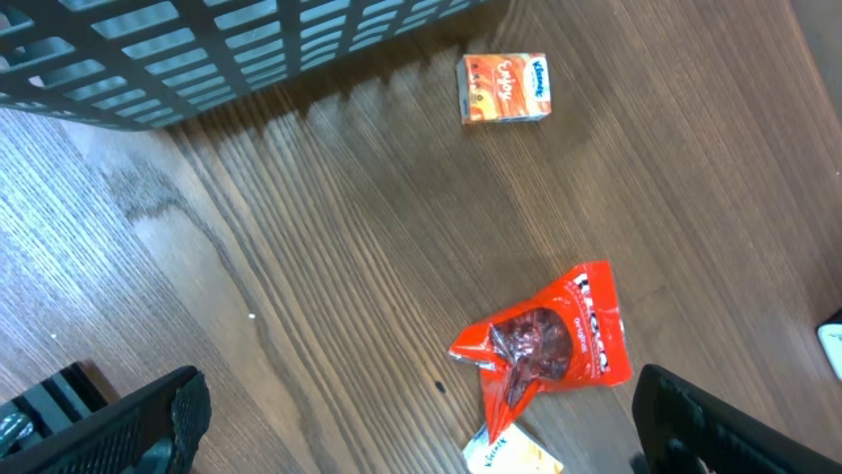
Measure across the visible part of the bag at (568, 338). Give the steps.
Physical span ≈ 13.7 cm
Edges: (480, 380), (618, 315)
Apparent span = √((618 − 480)² + (380 − 315)²) = 153 px
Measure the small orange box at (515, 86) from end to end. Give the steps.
Physical span ≈ 7.7 cm
Edges: (459, 89), (549, 85)
Apparent span = √((549 − 459)² + (89 − 85)²) = 90 px
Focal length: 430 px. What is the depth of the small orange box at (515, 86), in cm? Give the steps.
Depth = focal length × physical span / apparent span = 430 × 7.7 / 90 = 36.8 cm
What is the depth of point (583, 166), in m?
0.395
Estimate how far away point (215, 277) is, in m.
0.327
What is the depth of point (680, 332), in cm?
42.1
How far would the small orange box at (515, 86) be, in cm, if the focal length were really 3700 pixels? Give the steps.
Depth = focal length × physical span / apparent span = 3700 × 7.7 / 90 = 316.6 cm
